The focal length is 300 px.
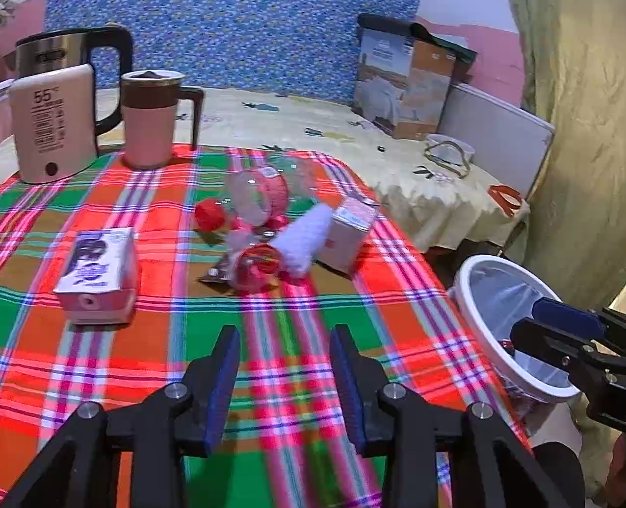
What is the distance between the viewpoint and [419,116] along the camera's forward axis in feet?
4.153

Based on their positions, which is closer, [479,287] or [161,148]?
[161,148]

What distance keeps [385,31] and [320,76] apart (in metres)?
0.432

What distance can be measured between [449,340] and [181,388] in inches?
9.38

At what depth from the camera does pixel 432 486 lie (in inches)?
1.78

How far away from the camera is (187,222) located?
11.30 inches

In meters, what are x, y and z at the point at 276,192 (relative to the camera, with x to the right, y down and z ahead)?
(-0.035, -0.060, 0.289)

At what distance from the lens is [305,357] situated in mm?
200

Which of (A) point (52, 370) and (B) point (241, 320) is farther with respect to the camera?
(B) point (241, 320)

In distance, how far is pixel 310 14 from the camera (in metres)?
1.137

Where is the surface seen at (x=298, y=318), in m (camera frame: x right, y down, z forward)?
(-0.011, 0.049, 0.228)

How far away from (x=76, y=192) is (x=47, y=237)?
0.096 metres

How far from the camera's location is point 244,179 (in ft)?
0.922

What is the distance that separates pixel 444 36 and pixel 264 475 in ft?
6.342

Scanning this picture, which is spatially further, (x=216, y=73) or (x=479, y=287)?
(x=216, y=73)

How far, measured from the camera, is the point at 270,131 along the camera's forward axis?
0.888 metres

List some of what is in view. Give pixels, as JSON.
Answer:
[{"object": "clear bottle", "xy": [258, 198]}]

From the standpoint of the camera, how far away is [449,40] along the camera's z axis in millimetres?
1250
